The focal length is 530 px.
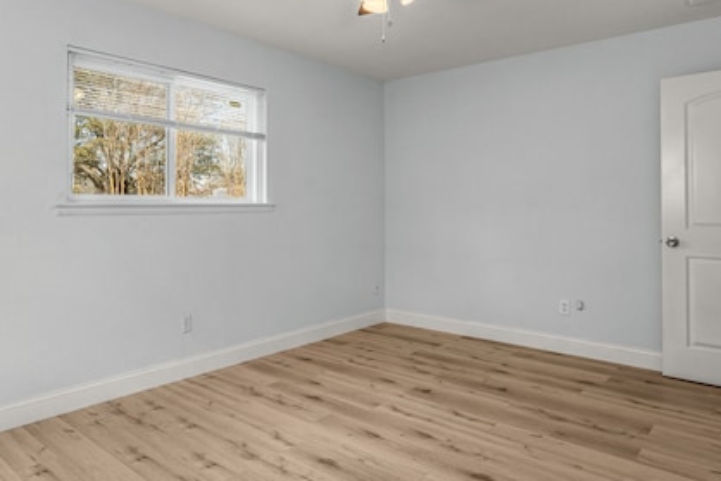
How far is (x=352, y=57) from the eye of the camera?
15.2ft

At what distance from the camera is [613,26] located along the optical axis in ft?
13.2

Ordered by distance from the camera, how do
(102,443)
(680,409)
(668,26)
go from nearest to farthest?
(102,443) < (680,409) < (668,26)

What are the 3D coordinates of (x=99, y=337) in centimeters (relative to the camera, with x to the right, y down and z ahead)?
(-162, 60, 316)

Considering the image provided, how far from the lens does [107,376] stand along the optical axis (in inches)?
127

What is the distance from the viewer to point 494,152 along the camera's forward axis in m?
4.92

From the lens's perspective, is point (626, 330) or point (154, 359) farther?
point (626, 330)

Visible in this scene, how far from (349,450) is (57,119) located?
2.44 m

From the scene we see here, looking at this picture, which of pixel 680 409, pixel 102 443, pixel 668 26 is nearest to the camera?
pixel 102 443

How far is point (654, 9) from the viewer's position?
370 centimetres

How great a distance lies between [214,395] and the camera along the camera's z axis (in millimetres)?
3372

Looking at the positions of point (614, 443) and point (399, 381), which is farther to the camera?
point (399, 381)

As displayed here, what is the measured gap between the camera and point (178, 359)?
143 inches

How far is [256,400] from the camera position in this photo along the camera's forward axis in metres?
3.31

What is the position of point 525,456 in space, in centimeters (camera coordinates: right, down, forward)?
(77, 103, 271)

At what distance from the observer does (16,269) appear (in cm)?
275

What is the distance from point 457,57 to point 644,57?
1.39m

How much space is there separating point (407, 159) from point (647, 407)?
296cm

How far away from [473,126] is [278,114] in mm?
1841

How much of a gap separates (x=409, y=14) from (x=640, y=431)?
2849mm

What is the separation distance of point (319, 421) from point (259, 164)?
2140 millimetres

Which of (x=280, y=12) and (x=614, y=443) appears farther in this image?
(x=280, y=12)

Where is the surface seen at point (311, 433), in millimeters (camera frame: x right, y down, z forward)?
(-274, 1022, 2869)
